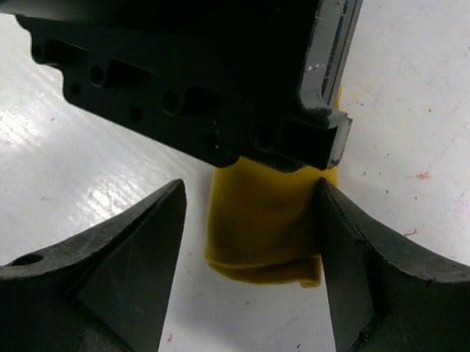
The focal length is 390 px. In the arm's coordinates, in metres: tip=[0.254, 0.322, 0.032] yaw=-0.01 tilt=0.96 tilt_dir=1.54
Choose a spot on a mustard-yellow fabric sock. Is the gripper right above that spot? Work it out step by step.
Mustard-yellow fabric sock: pixel (260, 216)
Going straight down, the gripper lands at: (249, 191)
Gap right in the picture ≈ 0.004 m
Gap up in the picture ≈ -0.009 m
Picture right, in the arm's axes = (cos(yaw), sin(yaw)) = (cos(-0.01), sin(-0.01)) = (1.000, -0.010)
Picture up, in the arm's axes = (-sin(yaw), cos(yaw)) = (0.010, 1.000)
Move = gap right * picture right + gap up * picture up = 0.004 * (1.000, -0.010) + (-0.009) * (0.010, 1.000) = (0.004, -0.009) m
Target = tip + move = (0.254, 0.322) + (0.004, -0.009) = (0.258, 0.313) m
Length of the move = sqrt(0.004^2 + (-0.009)^2) = 0.010 m
Lined up (within 0.02 m)? 0.010 < 0.02, so yes
